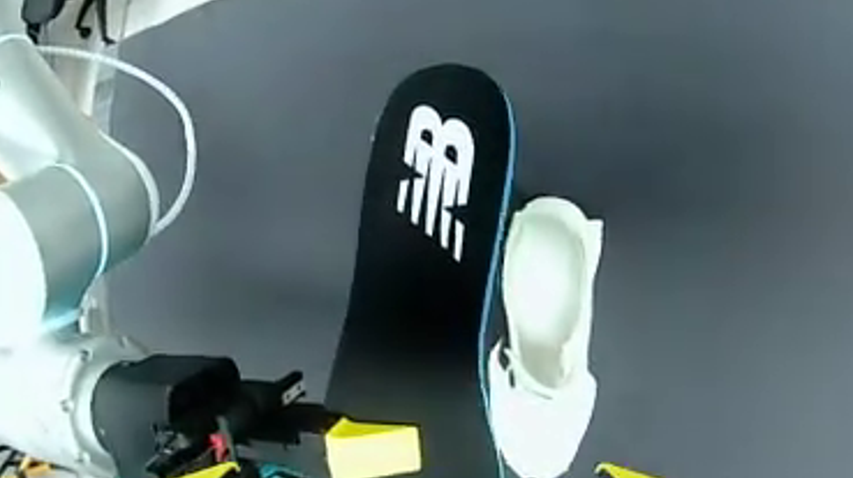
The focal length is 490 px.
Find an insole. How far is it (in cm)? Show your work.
Pixel: (426, 349)
Edge pixels: (341, 333), (491, 337)
Size in pixels = √((491 - 341)² + (337 - 333)²) = 150 px
Real size ≈ 6.5 cm
Distance = focal length × real size / size in pixels = 490 × 6.5 / 150 = 21.2 cm
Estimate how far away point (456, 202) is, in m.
0.19
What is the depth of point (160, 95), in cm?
68.3
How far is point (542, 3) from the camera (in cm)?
47.1
